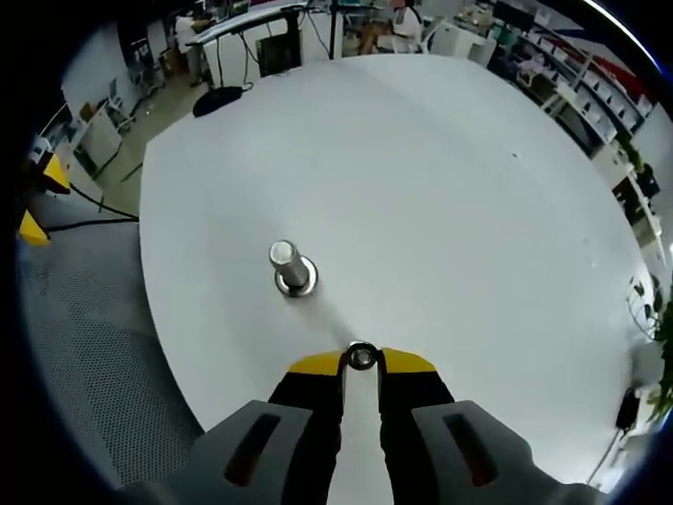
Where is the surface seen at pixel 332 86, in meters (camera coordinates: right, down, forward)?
(-0.039, -0.316, 0.340)

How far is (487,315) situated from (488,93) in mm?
622

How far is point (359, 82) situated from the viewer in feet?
1.159

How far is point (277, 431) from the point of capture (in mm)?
43

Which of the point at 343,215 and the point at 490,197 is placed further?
the point at 490,197

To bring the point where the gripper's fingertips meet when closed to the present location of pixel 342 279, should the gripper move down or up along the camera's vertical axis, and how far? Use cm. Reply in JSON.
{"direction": "up", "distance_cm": 3.1}

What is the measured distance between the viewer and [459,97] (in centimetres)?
37.1

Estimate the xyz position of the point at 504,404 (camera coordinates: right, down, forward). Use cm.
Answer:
(15.6, 15.8, 14.9)

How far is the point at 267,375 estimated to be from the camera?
158 mm

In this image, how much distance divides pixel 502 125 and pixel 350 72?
1.162ft

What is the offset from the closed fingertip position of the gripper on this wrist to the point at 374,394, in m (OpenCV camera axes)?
(0.006, 0.063, 0.030)

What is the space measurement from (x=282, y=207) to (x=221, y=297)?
0.110 meters

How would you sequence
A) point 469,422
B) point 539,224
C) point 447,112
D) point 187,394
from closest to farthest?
point 469,422 → point 187,394 → point 539,224 → point 447,112

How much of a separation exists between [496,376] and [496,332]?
4.6 cm

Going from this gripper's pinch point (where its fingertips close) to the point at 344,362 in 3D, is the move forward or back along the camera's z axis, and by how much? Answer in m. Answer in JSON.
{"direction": "back", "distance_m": 0.033}

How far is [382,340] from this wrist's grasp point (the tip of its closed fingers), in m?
0.054

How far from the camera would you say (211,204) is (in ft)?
0.722

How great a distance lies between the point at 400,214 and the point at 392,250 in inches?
1.71

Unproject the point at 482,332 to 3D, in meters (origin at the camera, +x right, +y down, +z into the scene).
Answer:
(0.125, 0.079, 0.181)

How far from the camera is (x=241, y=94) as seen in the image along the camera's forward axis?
1.069ft

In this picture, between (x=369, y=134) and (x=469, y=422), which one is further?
(x=369, y=134)

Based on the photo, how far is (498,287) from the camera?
20.0 centimetres

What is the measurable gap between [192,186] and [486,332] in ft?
1.266

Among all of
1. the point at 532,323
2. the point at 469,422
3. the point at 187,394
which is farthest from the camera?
the point at 532,323

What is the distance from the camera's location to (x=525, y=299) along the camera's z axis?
19.6cm

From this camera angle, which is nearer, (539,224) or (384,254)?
(384,254)

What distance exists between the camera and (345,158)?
25.5 centimetres
